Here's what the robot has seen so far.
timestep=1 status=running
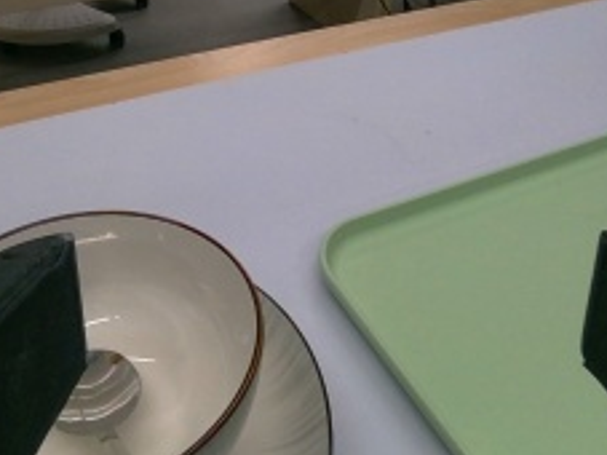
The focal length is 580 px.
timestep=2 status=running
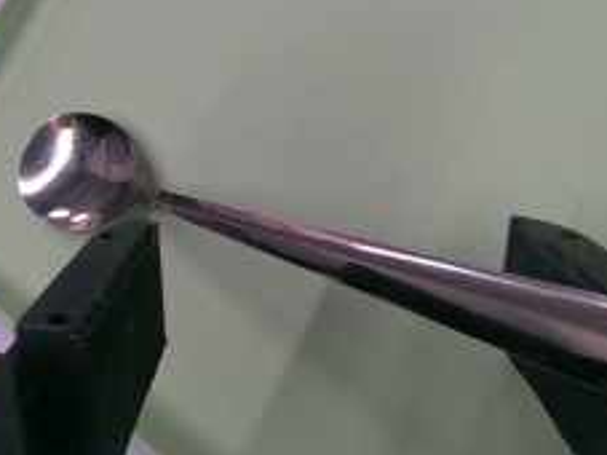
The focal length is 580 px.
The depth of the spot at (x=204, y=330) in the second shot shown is 5.8 in.
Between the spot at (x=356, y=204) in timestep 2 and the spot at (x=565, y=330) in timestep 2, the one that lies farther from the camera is the spot at (x=356, y=204) in timestep 2.
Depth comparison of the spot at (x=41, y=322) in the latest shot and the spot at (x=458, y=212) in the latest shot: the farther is the spot at (x=458, y=212) in the latest shot.
